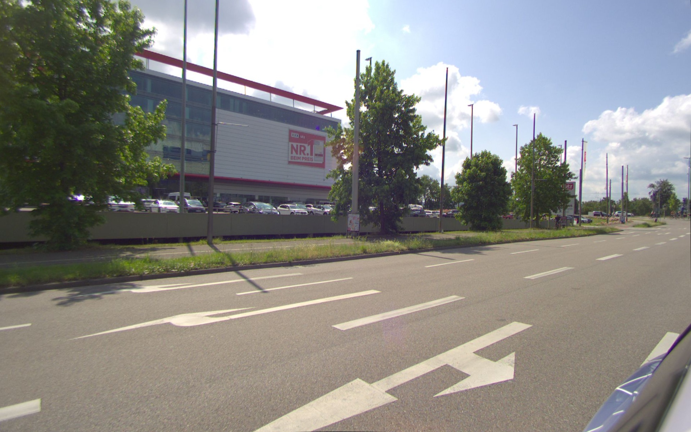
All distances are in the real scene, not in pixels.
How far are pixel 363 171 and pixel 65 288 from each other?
17.1 m

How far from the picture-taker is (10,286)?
6.82m

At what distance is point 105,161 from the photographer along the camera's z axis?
1295 cm

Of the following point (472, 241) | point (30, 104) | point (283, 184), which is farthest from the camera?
point (283, 184)

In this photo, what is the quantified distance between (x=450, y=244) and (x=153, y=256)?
1224 cm

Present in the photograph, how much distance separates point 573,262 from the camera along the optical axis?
1142cm

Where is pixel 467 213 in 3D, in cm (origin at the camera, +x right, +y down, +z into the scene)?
(1082, 14, 3059)

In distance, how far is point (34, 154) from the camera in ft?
36.8

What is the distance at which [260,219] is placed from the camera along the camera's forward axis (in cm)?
2259

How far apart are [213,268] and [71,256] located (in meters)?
4.68

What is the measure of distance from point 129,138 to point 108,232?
7132mm

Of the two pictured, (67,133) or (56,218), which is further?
(56,218)

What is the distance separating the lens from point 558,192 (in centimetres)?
3716

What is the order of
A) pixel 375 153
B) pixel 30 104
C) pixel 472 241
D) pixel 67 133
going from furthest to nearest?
pixel 375 153
pixel 472 241
pixel 67 133
pixel 30 104

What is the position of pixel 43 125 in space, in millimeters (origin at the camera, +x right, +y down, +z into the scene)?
(-8316, -2320, 9997)

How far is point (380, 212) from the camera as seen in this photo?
23.1 m

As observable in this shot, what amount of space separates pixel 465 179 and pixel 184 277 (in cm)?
2691

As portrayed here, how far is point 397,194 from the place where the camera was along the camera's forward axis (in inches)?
786

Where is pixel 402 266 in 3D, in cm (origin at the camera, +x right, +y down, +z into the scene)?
(180, 154, 1040)

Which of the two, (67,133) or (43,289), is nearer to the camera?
(43,289)

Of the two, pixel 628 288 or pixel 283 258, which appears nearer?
pixel 628 288

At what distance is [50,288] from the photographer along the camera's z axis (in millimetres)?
7102

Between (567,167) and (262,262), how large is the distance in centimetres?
3712
